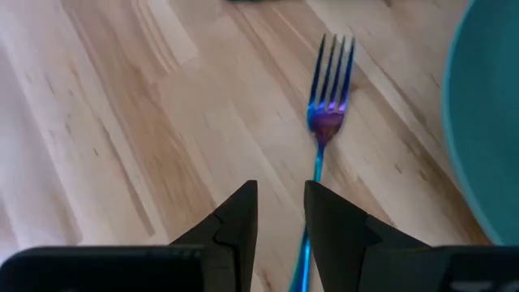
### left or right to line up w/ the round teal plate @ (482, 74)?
right

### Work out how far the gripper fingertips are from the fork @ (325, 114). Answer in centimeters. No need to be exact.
9 centimeters

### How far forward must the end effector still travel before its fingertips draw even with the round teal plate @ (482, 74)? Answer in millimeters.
67 millimeters

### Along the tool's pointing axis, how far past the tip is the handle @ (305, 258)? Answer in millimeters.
32 millimeters

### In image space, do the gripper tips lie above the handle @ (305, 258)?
yes

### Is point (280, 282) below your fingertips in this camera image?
yes

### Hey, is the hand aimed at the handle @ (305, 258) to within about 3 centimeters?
no

